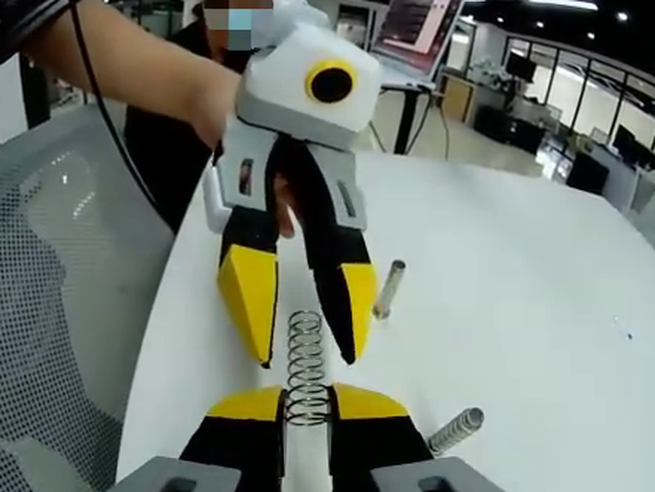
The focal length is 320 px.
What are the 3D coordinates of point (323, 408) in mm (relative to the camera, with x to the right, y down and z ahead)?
(-1, 64, 114)

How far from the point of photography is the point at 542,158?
3970 millimetres

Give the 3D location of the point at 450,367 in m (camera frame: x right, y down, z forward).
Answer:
(0.106, 0.101, 0.238)

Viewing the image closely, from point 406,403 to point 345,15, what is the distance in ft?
18.640

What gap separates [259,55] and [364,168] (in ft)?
1.313

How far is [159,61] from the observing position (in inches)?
7.98

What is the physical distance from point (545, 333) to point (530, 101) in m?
5.252

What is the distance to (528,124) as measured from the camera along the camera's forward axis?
388.2 cm

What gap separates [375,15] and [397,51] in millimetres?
5047

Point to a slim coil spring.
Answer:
(306, 364)

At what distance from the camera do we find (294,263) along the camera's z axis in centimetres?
31.6

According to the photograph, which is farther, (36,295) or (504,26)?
(504,26)

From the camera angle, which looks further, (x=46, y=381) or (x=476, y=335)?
(x=476, y=335)

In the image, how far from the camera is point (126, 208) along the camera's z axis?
260 mm

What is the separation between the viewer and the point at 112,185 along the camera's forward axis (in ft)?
0.792

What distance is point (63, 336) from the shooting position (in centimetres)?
16.5

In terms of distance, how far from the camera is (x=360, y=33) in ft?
14.382

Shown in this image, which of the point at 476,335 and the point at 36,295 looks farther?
the point at 476,335
